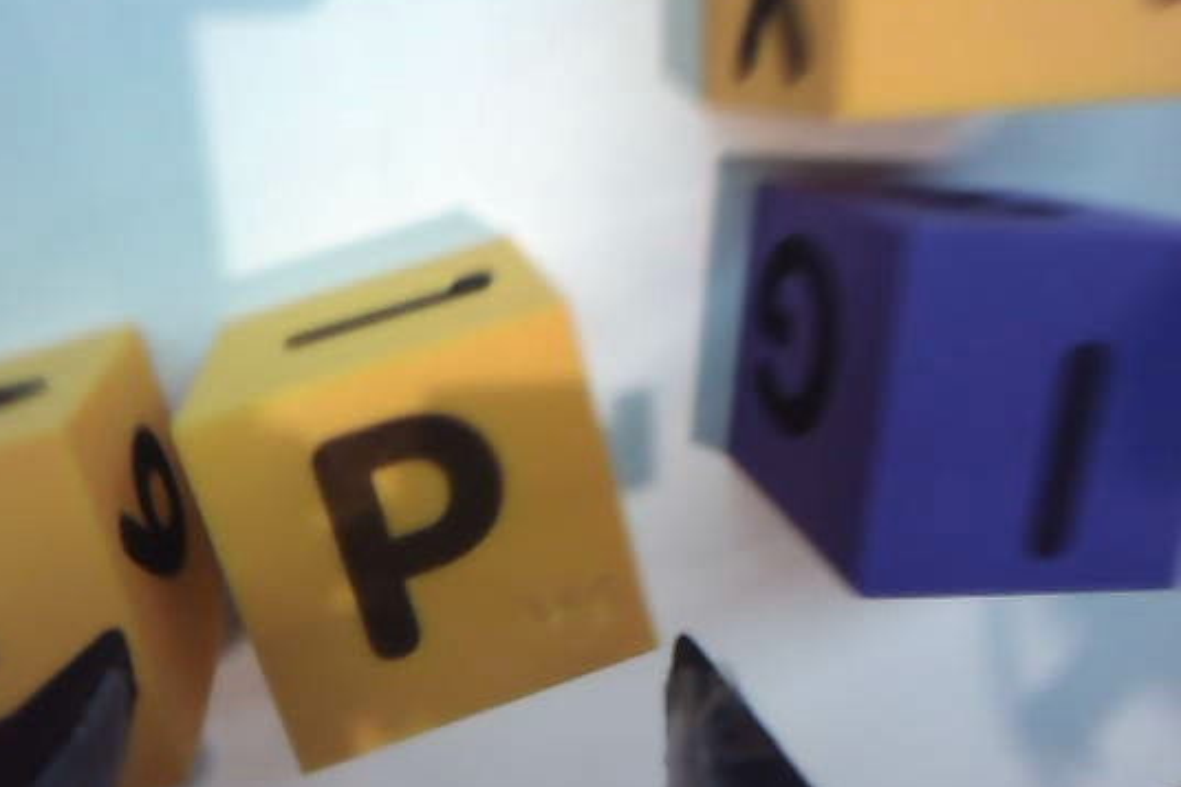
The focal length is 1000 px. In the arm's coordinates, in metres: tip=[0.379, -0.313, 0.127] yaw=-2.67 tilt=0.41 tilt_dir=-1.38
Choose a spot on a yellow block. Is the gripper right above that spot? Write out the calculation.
Yellow block: at (391, 444)
Where the gripper would land: (391, 544)
Gap right in the image ≈ 0.000 m
Gap up in the image ≈ 0.013 m
Image right, in the arm's axes = (cos(yaw), sin(yaw)) = (cos(-2.67), sin(-2.67)) = (-0.891, -0.454)
Image up, in the arm's axes = (-sin(yaw), cos(yaw)) = (0.454, -0.891)
Move = gap right * image right + gap up * image up = 0.000 * (-0.891, -0.454) + 0.013 * (0.454, -0.891) = (0.006, -0.012) m
New position = tip + move = (0.379, -0.313) + (0.006, -0.012) = (0.385, -0.325) m
Length of the move = sqrt(0.006^2 + (-0.012)^2) = 0.013 m
Lined up (within 0.02 m)? 0.013 < 0.02, so yes
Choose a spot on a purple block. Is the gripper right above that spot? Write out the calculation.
Purple block: at (957, 378)
Where the gripper would land: (391, 544)
Gap right in the image ≈ 0.074 m
Gap up in the image ≈ 0.022 m
Image right, in the arm's axes = (cos(yaw), sin(yaw)) = (cos(-2.67), sin(-2.67)) = (-0.891, -0.454)
Image up, in the arm's axes = (-sin(yaw), cos(yaw)) = (0.454, -0.891)
Move = gap right * image right + gap up * image up = 0.074 * (-0.891, -0.454) + 0.022 * (0.454, -0.891) = (-0.056, -0.053) m
New position = tip + move = (0.379, -0.313) + (-0.056, -0.053) = (0.323, -0.366) m
Length of the move = sqrt((-0.056)^2 + (-0.053)^2) = 0.077 m
Lined up (within 0.02 m)? 0.077 >= 0.02, so no
